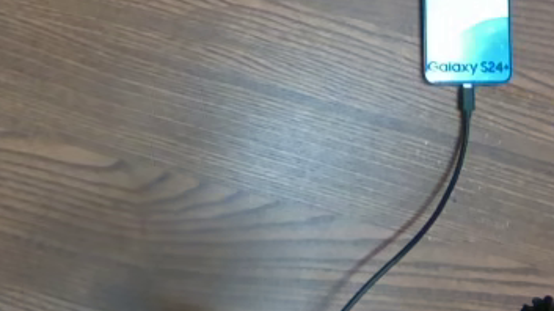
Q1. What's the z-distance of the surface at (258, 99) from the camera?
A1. 0.421 m

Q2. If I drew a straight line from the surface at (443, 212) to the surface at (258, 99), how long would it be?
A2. 0.182 m

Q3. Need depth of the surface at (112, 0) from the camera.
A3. 0.410 m

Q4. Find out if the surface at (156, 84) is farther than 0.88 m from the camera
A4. no

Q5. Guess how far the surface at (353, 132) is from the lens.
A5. 0.429 m

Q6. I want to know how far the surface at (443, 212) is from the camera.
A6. 0.436 m

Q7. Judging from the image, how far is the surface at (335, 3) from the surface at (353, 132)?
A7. 0.109 m

